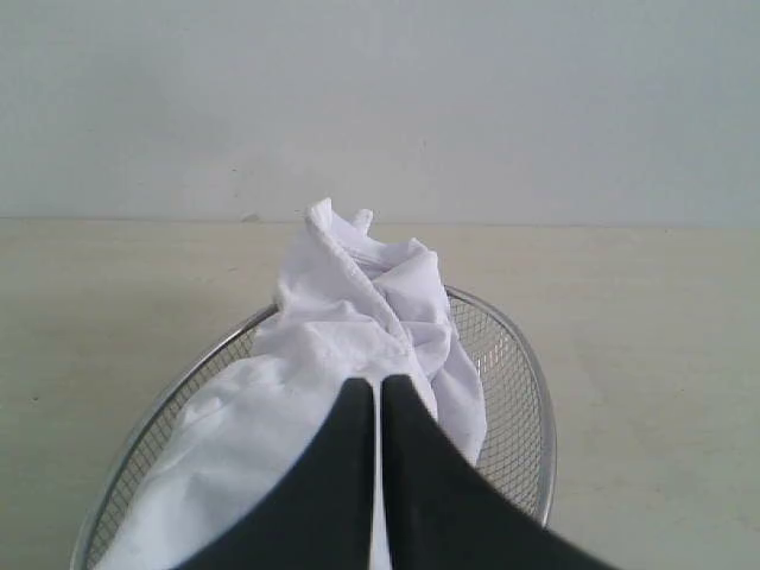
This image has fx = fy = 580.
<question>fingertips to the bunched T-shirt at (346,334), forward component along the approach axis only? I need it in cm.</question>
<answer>22.5 cm</answer>
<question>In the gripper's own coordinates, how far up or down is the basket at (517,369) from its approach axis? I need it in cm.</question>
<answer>16.2 cm down</answer>
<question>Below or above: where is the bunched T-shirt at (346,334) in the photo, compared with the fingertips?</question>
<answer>above</answer>
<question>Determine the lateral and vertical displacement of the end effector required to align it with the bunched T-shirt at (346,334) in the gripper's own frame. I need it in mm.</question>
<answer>17 mm to the left / 99 mm down</answer>
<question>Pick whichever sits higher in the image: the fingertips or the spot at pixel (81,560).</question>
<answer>the fingertips</answer>
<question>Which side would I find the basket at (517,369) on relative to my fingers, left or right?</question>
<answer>right</answer>
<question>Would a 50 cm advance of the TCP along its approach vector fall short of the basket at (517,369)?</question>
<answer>nope</answer>
